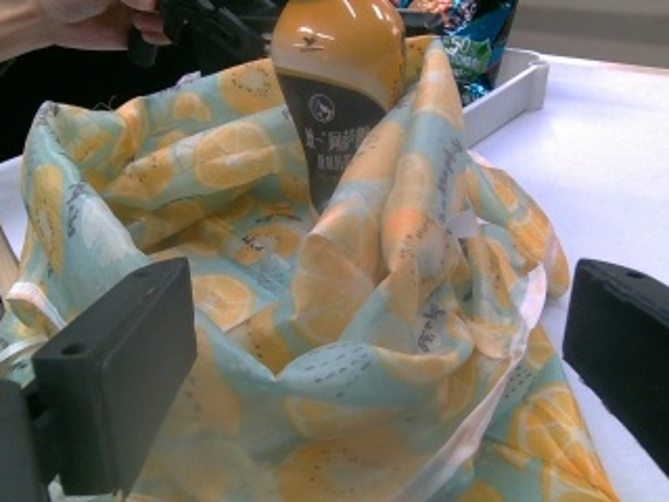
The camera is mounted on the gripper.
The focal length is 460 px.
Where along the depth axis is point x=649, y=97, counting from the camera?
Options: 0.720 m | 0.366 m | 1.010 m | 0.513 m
0.366 m
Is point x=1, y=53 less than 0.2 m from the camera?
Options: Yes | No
No
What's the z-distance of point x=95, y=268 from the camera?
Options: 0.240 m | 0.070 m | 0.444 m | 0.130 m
0.130 m
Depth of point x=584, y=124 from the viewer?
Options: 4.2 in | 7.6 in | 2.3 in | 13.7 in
13.7 in
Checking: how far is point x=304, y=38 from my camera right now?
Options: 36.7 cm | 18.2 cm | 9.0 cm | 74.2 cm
18.2 cm
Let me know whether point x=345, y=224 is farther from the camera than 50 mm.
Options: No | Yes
Yes
